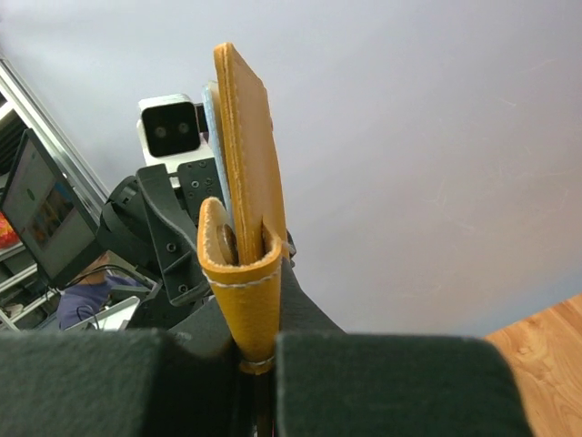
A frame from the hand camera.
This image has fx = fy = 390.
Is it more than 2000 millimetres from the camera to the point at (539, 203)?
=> no
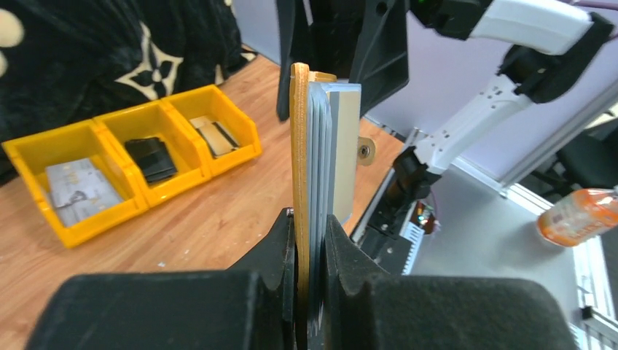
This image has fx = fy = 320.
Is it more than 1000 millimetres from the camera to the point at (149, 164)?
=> no
